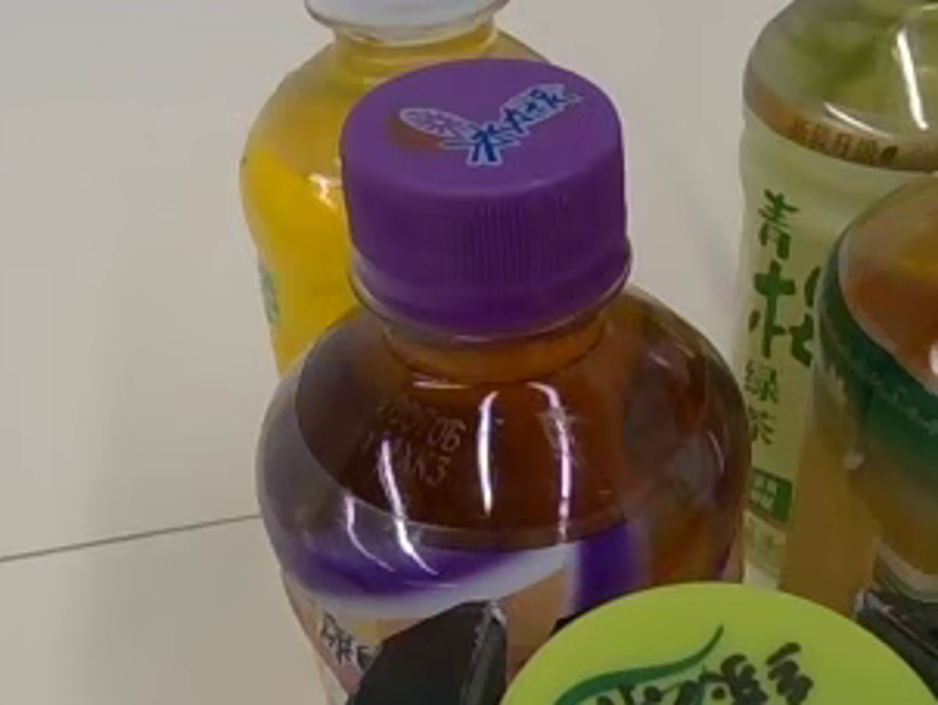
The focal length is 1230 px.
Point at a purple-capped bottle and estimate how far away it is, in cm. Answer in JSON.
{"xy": [507, 433], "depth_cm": 13.3}
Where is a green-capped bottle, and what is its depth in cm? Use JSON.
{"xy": [861, 76], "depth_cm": 20.0}
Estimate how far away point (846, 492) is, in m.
0.176
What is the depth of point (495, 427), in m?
0.133
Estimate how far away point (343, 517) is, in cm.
13.8
